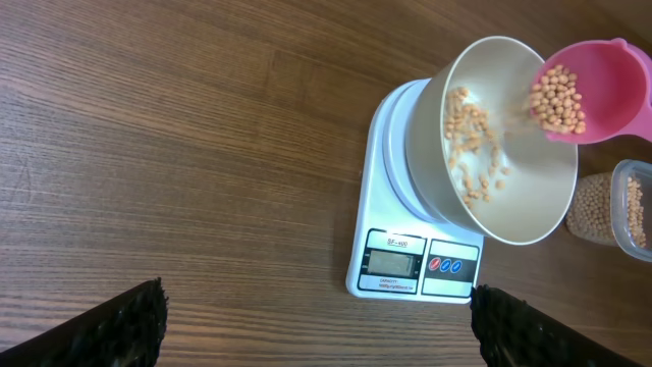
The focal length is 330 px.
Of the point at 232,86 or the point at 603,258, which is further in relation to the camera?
the point at 603,258

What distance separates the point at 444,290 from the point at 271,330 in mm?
174

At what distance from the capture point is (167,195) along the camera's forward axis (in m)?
0.244

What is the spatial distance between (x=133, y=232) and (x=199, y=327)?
0.277 feet

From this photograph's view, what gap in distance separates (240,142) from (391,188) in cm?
13.8

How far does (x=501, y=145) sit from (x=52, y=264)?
38.8 cm

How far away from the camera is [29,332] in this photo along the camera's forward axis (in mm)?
204

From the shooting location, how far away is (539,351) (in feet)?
0.231

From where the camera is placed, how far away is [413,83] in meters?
0.319

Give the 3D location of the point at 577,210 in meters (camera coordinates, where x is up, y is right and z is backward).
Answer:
(-0.034, 0.332, -0.434)

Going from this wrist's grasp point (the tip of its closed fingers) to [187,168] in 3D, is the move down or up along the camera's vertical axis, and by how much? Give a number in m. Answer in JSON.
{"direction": "up", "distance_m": 0.046}

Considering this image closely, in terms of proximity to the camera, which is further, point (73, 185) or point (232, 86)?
point (232, 86)

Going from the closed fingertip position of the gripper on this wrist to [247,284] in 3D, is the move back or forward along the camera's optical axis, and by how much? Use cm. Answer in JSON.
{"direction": "forward", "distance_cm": 16.7}

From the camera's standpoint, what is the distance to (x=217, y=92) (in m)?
0.266

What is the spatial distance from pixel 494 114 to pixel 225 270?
0.290 m

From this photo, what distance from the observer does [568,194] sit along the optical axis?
28.6 cm

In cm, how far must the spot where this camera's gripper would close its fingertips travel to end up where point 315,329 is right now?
21.0

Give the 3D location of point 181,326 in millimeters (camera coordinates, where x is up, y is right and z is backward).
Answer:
(-104, -106, -240)

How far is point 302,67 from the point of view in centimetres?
30.0

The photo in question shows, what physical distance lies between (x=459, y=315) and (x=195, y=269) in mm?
276

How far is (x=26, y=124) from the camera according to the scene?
0.212 metres

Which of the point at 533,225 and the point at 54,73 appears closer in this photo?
the point at 54,73

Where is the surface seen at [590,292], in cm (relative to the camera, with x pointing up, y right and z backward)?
(-15.2, 37.3, -46.2)

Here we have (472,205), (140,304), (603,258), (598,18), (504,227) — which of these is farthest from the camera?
(598,18)

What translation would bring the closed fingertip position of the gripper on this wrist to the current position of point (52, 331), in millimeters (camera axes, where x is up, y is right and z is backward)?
(5, -53, 31)

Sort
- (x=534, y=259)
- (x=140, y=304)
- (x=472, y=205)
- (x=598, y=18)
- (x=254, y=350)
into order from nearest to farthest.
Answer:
(x=140, y=304) → (x=254, y=350) → (x=472, y=205) → (x=534, y=259) → (x=598, y=18)

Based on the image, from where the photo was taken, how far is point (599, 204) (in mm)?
404
